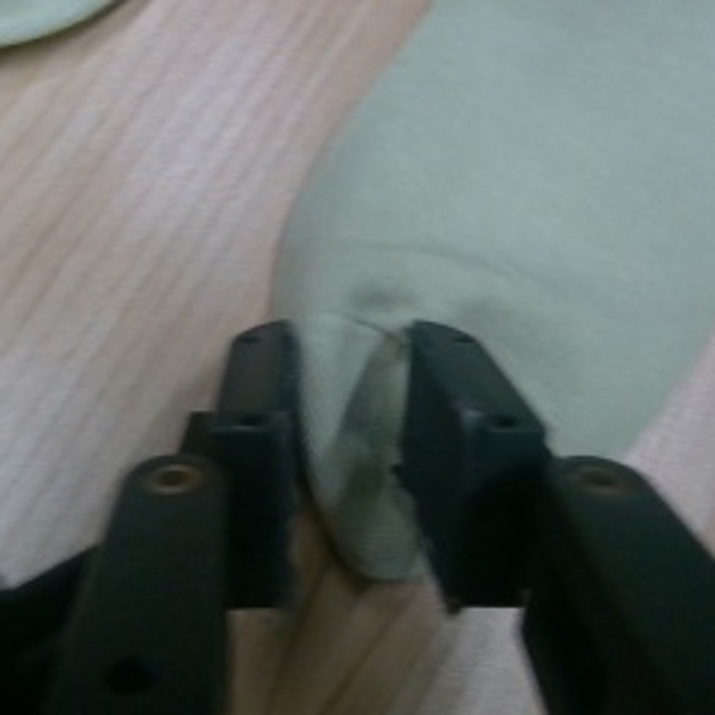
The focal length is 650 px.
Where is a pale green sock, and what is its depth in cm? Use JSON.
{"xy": [564, 153], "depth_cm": 12.4}
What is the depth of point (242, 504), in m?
0.075
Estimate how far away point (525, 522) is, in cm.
7.4
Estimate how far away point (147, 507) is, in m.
0.065
